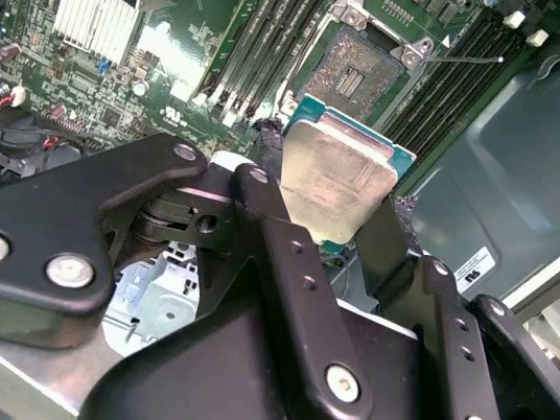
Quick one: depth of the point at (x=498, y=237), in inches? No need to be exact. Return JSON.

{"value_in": 9}

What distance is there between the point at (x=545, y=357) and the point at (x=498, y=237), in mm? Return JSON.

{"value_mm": 135}

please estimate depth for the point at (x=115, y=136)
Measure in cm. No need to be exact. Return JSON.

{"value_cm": 31}

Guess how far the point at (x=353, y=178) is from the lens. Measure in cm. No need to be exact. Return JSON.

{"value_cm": 14}

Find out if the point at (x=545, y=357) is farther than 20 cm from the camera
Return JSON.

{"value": false}

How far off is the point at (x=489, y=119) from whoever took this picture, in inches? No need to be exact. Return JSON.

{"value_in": 11}

